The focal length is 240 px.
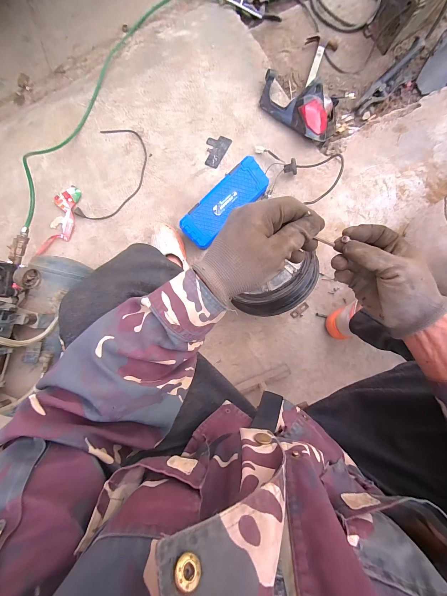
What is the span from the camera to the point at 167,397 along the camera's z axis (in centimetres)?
28.8

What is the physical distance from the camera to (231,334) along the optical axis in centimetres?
80.2

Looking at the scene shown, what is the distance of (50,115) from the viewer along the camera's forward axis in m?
0.946

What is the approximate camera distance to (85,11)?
3.392 feet

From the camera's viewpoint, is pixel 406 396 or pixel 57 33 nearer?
pixel 406 396

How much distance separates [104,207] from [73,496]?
0.880 meters

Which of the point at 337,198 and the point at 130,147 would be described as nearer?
the point at 337,198

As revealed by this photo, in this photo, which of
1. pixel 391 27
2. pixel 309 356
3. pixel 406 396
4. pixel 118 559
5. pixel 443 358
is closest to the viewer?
pixel 118 559

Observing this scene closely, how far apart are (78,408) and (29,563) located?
10.6 centimetres

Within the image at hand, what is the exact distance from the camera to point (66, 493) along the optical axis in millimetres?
214

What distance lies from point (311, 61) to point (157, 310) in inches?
48.24

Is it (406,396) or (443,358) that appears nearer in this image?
(443,358)

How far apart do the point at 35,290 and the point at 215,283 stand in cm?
63.9

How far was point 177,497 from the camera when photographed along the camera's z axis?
0.189 m

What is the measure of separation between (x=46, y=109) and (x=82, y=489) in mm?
1300

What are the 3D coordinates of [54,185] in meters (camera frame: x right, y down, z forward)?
(-0.622, -0.414, 0.896)

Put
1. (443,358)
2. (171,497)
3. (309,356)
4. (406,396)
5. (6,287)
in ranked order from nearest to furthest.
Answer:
(171,497) < (443,358) < (406,396) < (6,287) < (309,356)

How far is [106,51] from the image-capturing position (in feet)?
3.125

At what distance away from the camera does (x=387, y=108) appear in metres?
0.939

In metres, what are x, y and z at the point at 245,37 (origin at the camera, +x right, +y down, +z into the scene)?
(0.079, -0.954, 0.891)

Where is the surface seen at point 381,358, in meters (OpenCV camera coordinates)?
(0.484, 0.186, 0.744)

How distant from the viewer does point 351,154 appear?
0.823 meters

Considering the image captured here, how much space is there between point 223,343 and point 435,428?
1.834 ft
